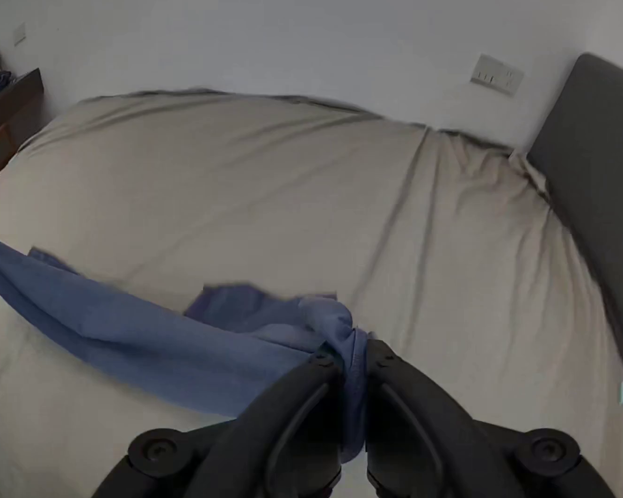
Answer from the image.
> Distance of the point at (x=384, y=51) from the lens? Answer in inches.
24.1 inches
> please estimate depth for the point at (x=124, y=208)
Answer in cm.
43.4 centimetres
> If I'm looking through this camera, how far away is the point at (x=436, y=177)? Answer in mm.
564 millimetres
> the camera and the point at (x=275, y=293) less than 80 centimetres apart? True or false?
True
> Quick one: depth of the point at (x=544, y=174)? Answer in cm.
62.8 centimetres
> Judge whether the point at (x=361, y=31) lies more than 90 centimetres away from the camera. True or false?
False
